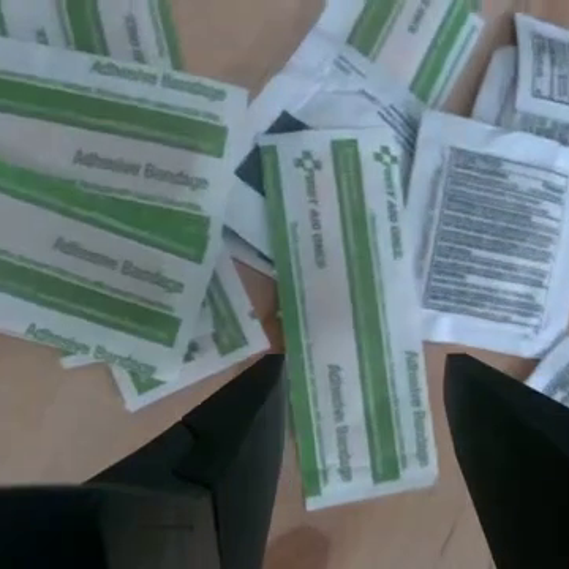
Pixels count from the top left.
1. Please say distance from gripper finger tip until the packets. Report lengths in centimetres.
4.7 cm in a straight line.
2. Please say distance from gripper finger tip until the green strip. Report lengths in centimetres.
2.1 cm in a straight line.
